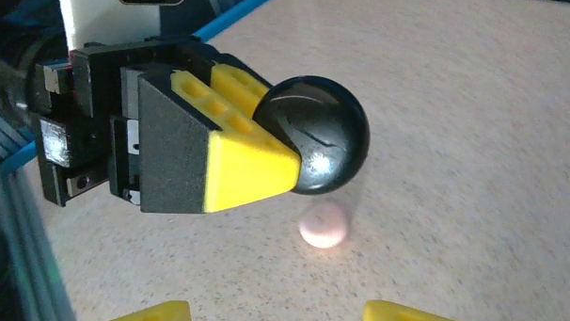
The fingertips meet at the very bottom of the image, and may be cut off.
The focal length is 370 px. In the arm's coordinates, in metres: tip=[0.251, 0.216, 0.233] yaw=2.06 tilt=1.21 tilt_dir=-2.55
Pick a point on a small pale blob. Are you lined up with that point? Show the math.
Small pale blob: at (324, 228)
Spot straight below the gripper: below the image
Error right in the image ≈ -0.006 m
Error up in the image ≈ 0.164 m
Image right, in the arm's axes = (cos(yaw), sin(yaw)) = (cos(2.06), sin(2.06)) = (-0.470, 0.883)
Image up, in the arm's axes = (-sin(yaw), cos(yaw)) = (-0.883, -0.470)
Move = error right · image right + error up · image up = -0.006 · (-0.470, 0.883) + 0.164 · (-0.883, -0.470) = (-0.142, -0.082) m
Target = tip + move = (0.251, 0.216) + (-0.142, -0.082) = (0.109, 0.134) m
Distance to move = √((-0.142)² + (-0.082)²) = 0.164 m
Lined up (within 0.02 m)? 0.164 ≥ 0.02, so no
